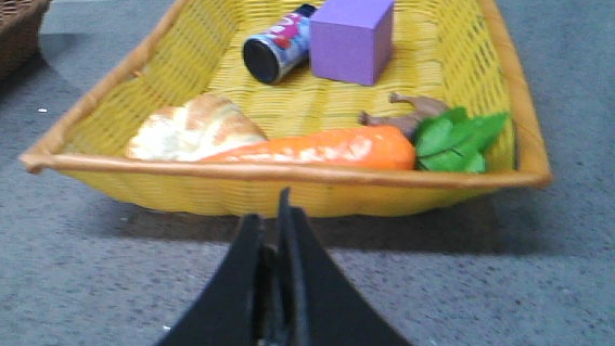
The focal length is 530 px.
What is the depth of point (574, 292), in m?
0.274
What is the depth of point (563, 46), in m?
0.522
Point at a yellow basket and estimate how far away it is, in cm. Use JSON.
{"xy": [455, 54], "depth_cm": 45.7}
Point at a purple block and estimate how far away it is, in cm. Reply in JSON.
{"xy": [353, 24], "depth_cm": 44.9}
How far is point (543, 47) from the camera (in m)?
0.524
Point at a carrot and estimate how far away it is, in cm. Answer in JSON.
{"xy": [380, 146], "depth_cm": 29.6}
